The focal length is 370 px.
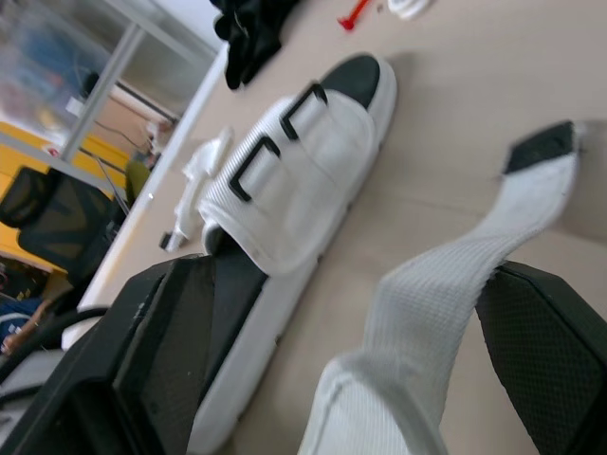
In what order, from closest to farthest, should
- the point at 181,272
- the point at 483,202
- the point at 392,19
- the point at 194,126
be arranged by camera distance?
the point at 181,272, the point at 483,202, the point at 392,19, the point at 194,126

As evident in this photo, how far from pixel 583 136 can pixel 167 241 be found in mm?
402

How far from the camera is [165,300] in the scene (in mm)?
67

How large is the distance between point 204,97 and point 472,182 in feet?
1.83

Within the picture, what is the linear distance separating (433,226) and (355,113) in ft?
0.28

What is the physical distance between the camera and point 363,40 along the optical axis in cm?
29.2

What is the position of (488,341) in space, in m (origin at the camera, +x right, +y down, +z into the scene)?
(0.044, 0.027, 0.088)

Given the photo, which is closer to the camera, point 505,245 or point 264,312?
point 505,245

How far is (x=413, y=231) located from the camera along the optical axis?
0.18 m

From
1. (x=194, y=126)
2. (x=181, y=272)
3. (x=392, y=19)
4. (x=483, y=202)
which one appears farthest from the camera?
(x=194, y=126)

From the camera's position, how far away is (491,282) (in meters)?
0.09

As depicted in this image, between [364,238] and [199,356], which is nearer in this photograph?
[199,356]

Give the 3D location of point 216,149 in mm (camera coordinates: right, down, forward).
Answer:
(-73, -65, 302)

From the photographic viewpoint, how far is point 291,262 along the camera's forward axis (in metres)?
0.20

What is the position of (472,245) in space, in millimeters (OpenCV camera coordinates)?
(42, 4, 92)

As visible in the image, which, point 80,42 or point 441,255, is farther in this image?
point 80,42

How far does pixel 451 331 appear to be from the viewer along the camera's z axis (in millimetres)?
79

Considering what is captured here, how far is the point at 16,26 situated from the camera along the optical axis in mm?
1033

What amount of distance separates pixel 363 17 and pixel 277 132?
0.599 ft

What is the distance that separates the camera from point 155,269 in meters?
0.08

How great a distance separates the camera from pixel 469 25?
0.684ft

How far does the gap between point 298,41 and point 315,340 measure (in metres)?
0.34

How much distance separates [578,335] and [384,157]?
0.537ft
